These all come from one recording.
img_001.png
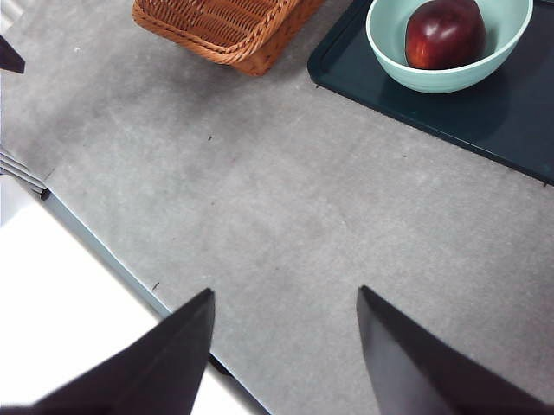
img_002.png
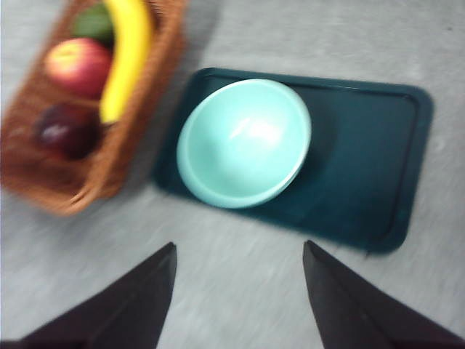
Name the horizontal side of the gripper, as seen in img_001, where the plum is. Right.
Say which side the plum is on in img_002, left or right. Left.
